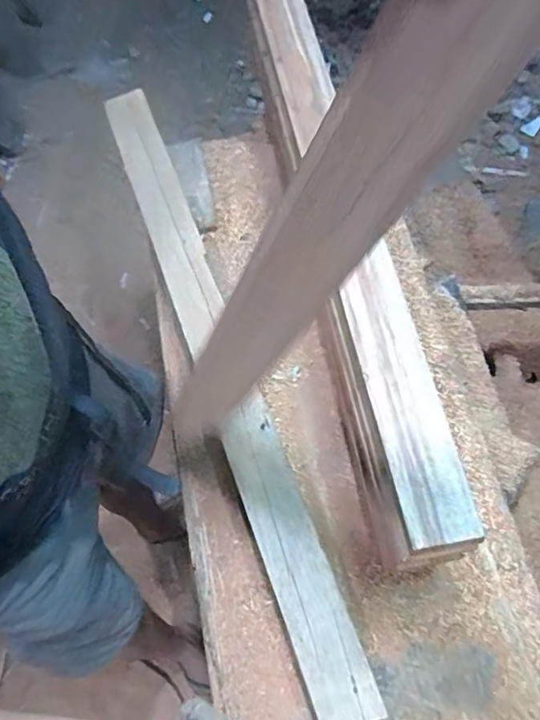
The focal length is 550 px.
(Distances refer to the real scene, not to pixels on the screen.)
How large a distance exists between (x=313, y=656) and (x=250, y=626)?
0.312 ft

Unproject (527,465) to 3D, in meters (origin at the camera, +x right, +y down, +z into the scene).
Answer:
(0.410, 0.173, 0.885)

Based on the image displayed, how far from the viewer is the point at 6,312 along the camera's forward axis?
331 mm

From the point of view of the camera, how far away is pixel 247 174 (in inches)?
40.29

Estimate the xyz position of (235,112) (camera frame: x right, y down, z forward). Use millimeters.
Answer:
(-118, -778, 1905)

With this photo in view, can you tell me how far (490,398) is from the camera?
101.8 centimetres

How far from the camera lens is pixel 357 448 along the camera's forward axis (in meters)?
0.69

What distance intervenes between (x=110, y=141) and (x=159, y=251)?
1159mm

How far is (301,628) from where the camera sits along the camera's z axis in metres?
0.61

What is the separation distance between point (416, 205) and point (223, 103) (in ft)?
2.78

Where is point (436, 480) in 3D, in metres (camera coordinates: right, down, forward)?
(0.173, 0.128, 0.572)

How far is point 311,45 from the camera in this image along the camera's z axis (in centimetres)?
92.8

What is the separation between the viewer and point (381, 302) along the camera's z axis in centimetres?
68.4

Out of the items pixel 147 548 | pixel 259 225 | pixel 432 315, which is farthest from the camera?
pixel 147 548

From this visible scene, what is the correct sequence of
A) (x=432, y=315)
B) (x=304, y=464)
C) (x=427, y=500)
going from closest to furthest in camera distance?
(x=427, y=500) → (x=304, y=464) → (x=432, y=315)

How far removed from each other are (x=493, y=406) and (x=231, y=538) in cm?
57.0

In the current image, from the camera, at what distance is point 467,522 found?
552 millimetres

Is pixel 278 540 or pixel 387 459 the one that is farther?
pixel 278 540

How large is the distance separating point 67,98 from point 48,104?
0.06m

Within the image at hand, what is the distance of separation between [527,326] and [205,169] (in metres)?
0.77

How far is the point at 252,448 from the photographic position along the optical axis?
706 millimetres

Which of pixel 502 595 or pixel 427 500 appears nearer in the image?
pixel 427 500

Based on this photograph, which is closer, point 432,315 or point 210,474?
point 210,474
